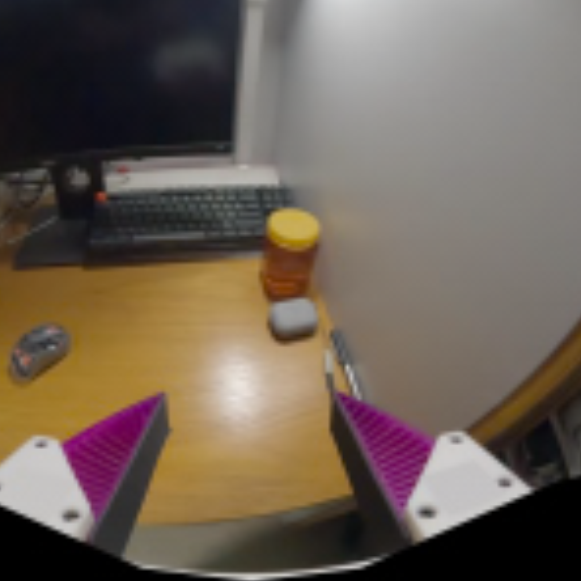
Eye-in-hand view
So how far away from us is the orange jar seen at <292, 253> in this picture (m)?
0.479 m.
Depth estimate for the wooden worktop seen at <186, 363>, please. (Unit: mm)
431 mm.
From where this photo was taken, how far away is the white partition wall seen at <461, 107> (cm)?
22.1 cm.
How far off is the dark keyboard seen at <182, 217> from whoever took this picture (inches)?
21.5 in.
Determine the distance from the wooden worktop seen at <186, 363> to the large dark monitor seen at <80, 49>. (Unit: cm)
44.8 cm.
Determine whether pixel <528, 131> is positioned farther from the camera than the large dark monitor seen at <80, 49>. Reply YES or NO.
NO.
